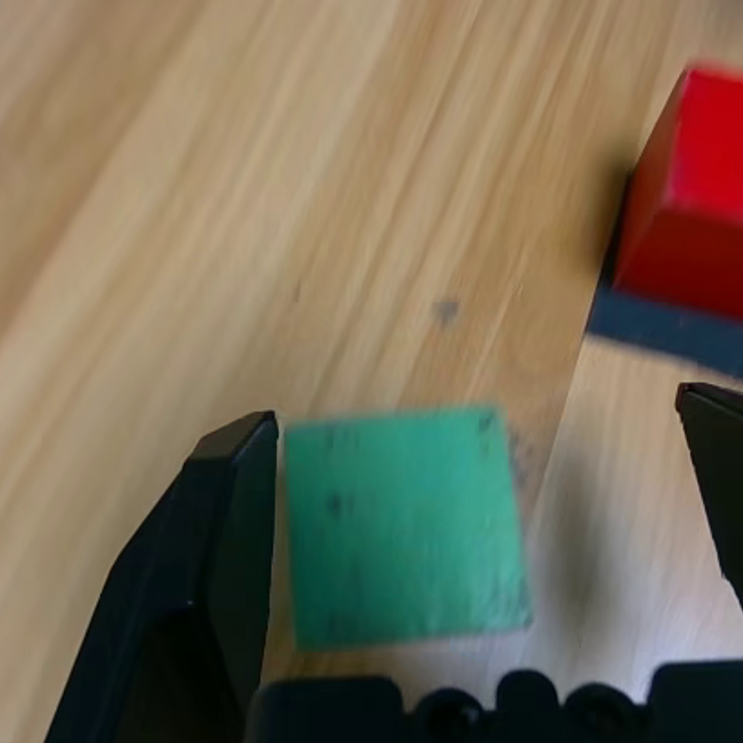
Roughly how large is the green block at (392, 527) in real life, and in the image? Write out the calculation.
Physical span ≈ 3.9 cm
Opposite edges: (291, 539), (515, 514)
Span in pixels = sqrt((515 - 291)^2 + (539 - 514)^2) = 225 px
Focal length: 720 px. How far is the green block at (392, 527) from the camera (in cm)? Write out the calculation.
Depth = focal length * physical span / span in pixels = 720 * 3.9 / 225 = 12.5 cm
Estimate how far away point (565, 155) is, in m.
0.202
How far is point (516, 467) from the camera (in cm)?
16.9
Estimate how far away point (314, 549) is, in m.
0.122
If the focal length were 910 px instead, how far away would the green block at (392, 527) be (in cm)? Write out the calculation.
Depth = focal length * physical span / span in pixels = 910 * 3.9 / 225 = 15.8 cm
